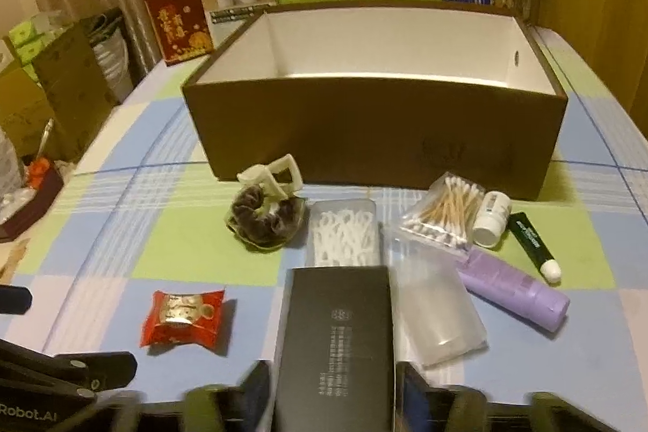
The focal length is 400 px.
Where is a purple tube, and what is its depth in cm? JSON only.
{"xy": [512, 289], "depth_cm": 27.0}
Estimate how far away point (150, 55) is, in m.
1.21
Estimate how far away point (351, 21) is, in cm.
45.9
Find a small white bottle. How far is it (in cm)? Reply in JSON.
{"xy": [490, 220], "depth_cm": 31.3}
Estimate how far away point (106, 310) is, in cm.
31.9
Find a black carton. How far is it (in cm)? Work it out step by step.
Position in the image: (337, 353)
Edge pixels: (275, 357), (393, 362)
Size in the image = √((393 - 275)² + (362 - 357)²) = 118 px
Real size ≈ 3.7 cm
Distance = focal length × real size / size in the image = 400 × 3.7 / 118 = 12.5 cm
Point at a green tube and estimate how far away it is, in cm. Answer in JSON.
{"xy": [531, 243], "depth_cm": 30.8}
